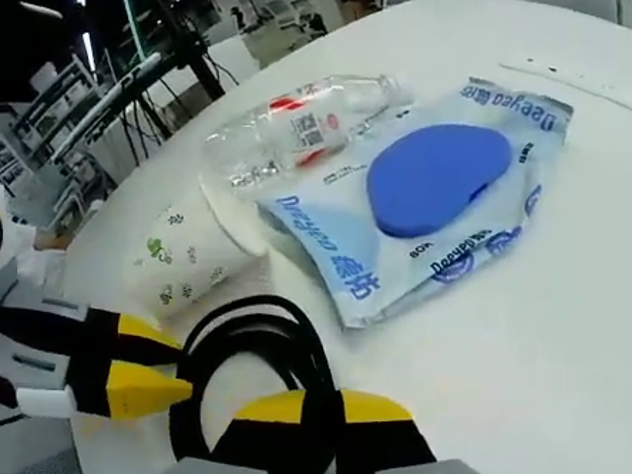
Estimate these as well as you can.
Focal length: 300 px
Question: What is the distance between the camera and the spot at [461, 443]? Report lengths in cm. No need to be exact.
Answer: 9 cm.

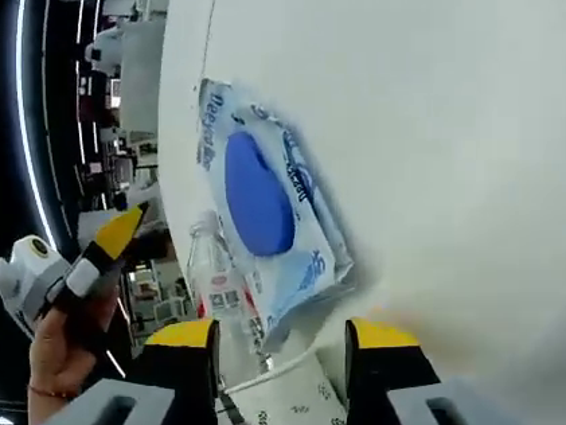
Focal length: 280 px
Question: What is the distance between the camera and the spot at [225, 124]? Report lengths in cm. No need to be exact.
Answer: 24 cm.

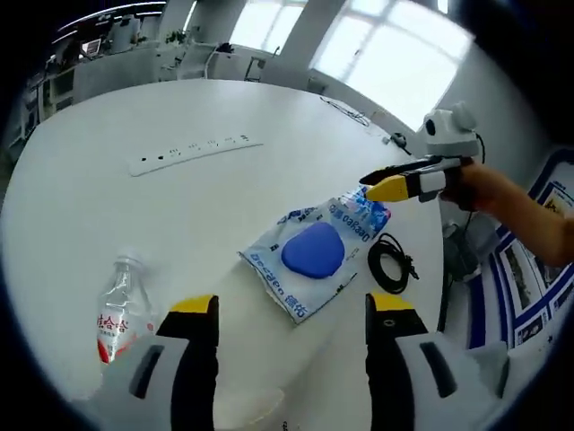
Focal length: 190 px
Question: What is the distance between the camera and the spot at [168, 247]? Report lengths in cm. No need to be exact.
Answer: 18 cm.

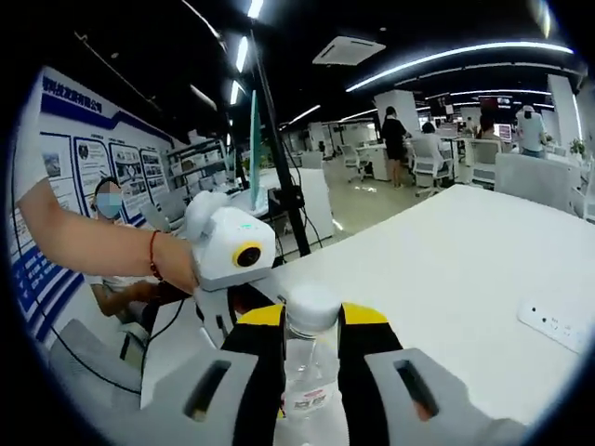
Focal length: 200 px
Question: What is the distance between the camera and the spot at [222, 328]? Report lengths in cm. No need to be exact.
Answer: 13 cm.

